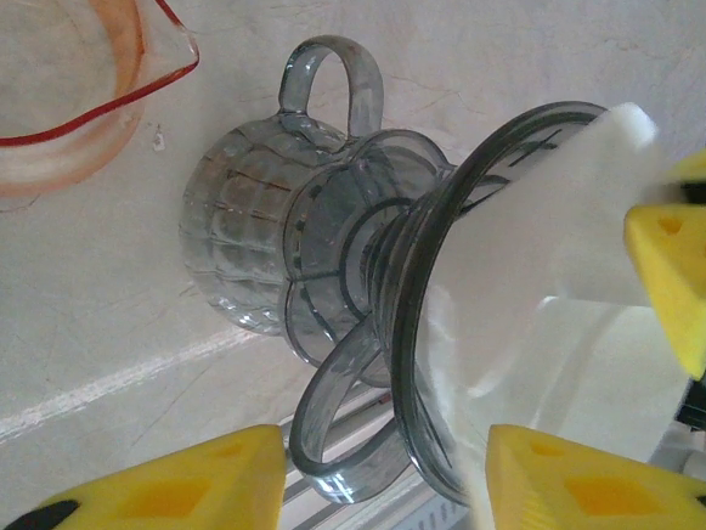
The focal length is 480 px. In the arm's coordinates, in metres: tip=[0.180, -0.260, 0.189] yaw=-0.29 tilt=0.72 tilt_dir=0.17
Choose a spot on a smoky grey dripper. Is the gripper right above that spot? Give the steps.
Smoky grey dripper: at (406, 340)
Spot straight below the gripper: (161, 300)
Error right in the image ≈ 0.007 m
Error up in the image ≈ 0.020 m, after correcting for the viewing angle (in raw pixels, the point is below the landing spot)
Image right, in the arm's axes = (cos(yaw), sin(yaw)) = (cos(-0.29), sin(-0.29)) = (0.958, -0.286)
Image up, in the arm's axes = (-sin(yaw), cos(yaw)) = (0.286, 0.958)
Move = error right × image right + error up × image up = 0.007 × (0.958, -0.286) + 0.020 × (0.286, 0.958) = (0.012, 0.017) m
Target = tip + move = (0.180, -0.260) + (0.012, 0.017) = (0.192, -0.243) m
Length of the move = √(0.012² + 0.017²) = 0.021 m
Lined up (within 0.02 m)? 0.021 ≥ 0.02, so no
